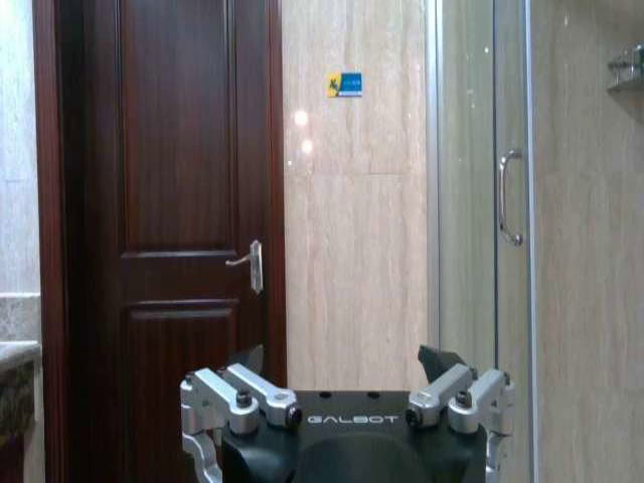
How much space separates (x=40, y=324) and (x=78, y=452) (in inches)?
14.04

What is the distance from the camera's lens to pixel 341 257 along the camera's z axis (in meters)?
1.120

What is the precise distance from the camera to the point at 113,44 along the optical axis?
117.5 cm

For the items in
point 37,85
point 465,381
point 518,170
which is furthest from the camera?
point 37,85

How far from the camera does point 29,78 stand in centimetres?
107.1

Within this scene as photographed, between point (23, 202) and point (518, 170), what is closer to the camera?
point (518, 170)

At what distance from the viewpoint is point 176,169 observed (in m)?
1.185

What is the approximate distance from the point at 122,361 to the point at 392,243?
40.31 inches

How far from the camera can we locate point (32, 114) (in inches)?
42.14

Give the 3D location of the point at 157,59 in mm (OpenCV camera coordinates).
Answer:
(-616, -507, 1184)

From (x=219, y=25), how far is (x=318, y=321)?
88.3 centimetres

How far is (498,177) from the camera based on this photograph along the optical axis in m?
0.740

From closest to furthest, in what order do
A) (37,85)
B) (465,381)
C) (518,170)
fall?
(465,381) < (518,170) < (37,85)

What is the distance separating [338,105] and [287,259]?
0.432 meters

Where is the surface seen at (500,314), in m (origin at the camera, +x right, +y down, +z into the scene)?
(0.406, 0.121, 0.756)

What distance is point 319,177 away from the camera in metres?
1.117

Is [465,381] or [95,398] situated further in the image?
[95,398]

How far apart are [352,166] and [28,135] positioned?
42.41 inches

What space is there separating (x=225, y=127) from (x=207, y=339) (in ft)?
1.925

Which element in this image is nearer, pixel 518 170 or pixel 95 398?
pixel 518 170

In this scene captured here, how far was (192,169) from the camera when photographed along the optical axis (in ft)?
3.899

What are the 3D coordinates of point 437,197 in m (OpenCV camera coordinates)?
(0.377, -0.121, 1.107)

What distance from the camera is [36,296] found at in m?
1.048
